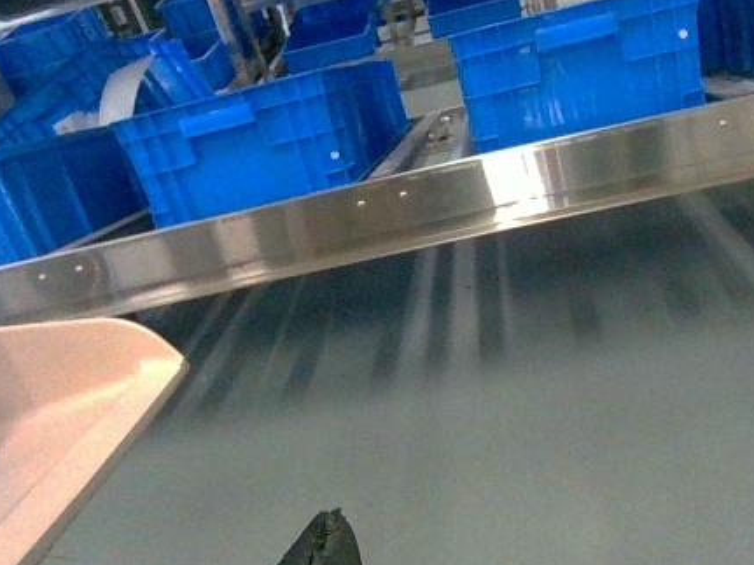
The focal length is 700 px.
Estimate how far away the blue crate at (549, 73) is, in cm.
93.4
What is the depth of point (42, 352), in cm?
30.4
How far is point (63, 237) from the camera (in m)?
1.065
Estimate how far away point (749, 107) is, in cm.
85.9
